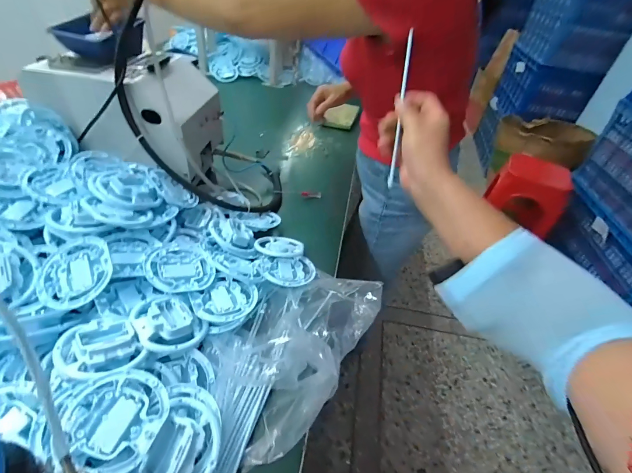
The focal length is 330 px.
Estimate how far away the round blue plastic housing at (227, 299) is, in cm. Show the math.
Endpoints: (189, 298), (258, 298)
Real span: about 10.8 cm
Span in pixels = 258 - 189 = 69 px
Distance from the camera = focal length * real span / span in pixels = 330 * 10.8 / 69 = 51.7 cm
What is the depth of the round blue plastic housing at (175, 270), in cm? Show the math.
Endpoints: (143, 268), (215, 268)
Real span: about 11.8 cm
Span in pixels = 215 - 143 = 72 px
Distance from the camera = focal length * real span / span in pixels = 330 * 11.8 / 72 = 54.1 cm
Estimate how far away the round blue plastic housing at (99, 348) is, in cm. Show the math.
Endpoints: (52, 361), (137, 336)
Real span: about 10.9 cm
Span in pixels = sqrt((137 - 52)^2 + (361 - 336)^2) = 89 px
Distance from the camera = focal length * real span / span in pixels = 330 * 10.9 / 89 = 40.4 cm
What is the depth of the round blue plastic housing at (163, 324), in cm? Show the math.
Endpoints: (131, 324), (207, 324)
Real span: about 10.8 cm
Span in pixels = 207 - 131 = 76 px
Distance from the camera = focal length * real span / span in pixels = 330 * 10.8 / 76 = 46.9 cm
